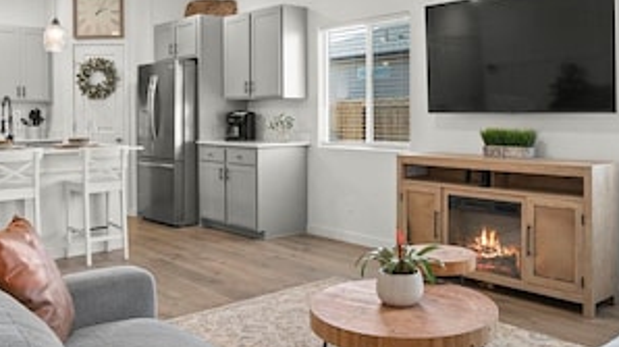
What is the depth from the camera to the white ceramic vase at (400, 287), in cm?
260.0
